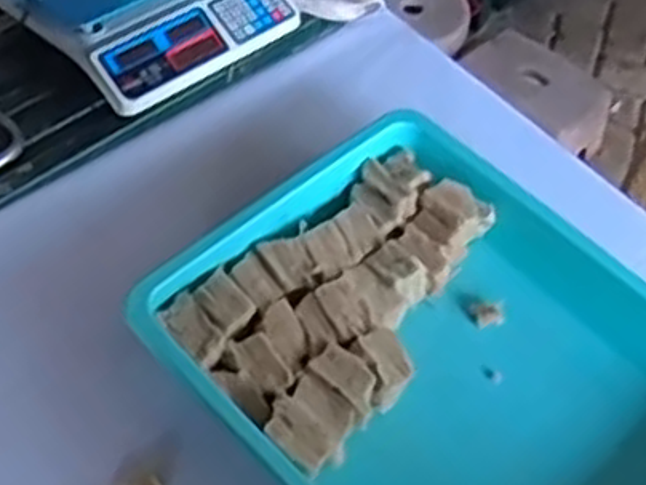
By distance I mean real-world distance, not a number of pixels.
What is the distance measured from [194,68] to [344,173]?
0.70 metres

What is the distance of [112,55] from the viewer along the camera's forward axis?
1287mm

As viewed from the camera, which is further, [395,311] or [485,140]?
[485,140]

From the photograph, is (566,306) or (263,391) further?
(566,306)

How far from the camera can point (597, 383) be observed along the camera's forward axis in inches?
25.64

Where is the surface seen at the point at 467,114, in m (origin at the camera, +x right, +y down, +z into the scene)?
(0.113, -0.100, 0.777)

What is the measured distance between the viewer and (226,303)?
61.7cm

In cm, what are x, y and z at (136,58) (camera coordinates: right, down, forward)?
(-24.3, -24.0, 129.4)

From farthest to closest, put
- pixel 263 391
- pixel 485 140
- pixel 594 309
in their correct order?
pixel 485 140, pixel 594 309, pixel 263 391

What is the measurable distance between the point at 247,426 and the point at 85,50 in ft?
2.78

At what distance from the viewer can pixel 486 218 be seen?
26.42 inches

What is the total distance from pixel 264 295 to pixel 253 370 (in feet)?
0.17

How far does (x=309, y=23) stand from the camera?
146.6cm

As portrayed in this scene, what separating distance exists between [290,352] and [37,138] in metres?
0.79

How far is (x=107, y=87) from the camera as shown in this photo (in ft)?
4.19

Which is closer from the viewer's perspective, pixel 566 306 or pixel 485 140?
pixel 566 306

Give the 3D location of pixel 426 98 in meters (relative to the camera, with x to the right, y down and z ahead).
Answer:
(0.080, -0.112, 0.774)

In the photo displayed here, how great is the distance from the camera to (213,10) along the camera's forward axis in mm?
1363

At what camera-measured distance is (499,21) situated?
2108 millimetres

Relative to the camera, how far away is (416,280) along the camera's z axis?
65.5cm

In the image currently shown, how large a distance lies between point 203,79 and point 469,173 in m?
0.75

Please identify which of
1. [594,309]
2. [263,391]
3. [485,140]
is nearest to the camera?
[263,391]

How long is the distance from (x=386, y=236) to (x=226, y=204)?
14.4cm
